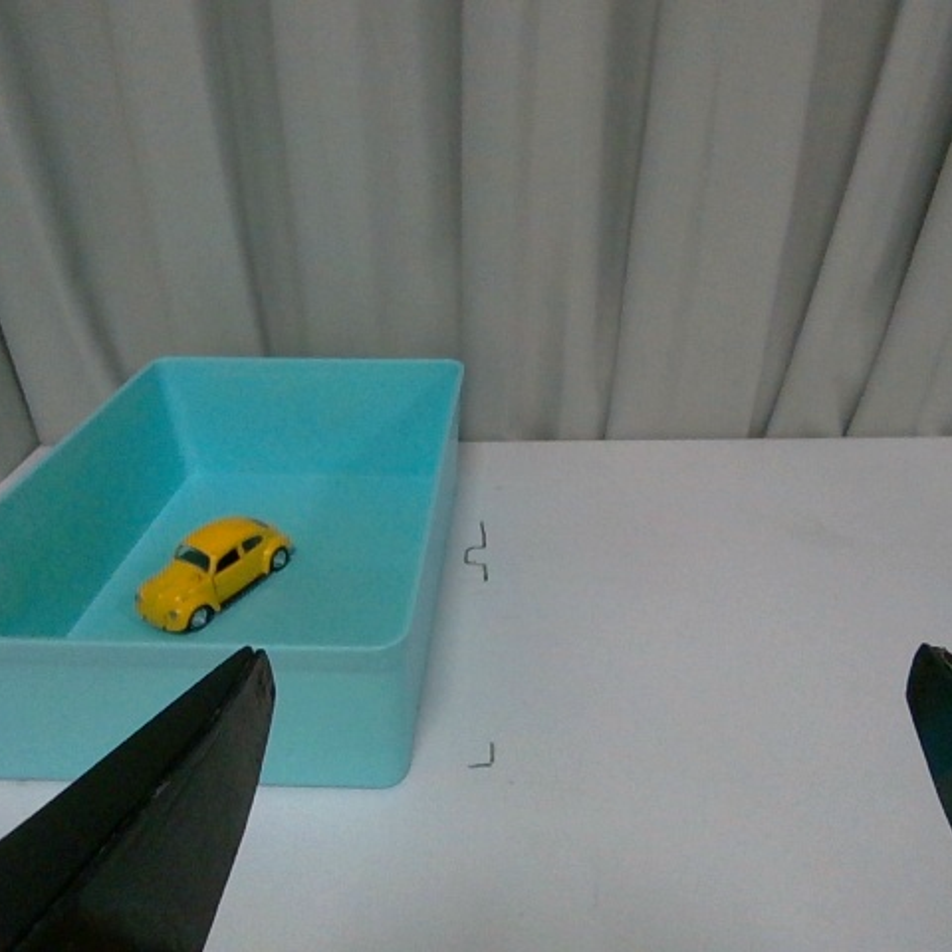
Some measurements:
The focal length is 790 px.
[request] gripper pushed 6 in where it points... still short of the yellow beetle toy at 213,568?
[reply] yep
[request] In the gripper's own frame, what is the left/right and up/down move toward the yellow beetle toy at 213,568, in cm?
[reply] Shift 18.4 cm left and 20.8 cm down.
